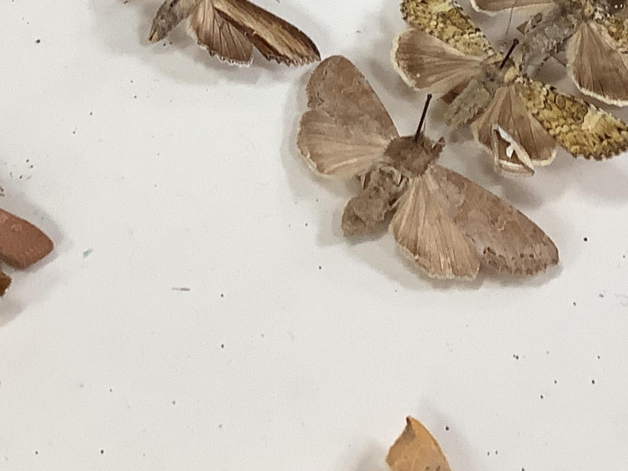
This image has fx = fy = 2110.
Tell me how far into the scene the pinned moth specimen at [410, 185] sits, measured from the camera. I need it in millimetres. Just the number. 323
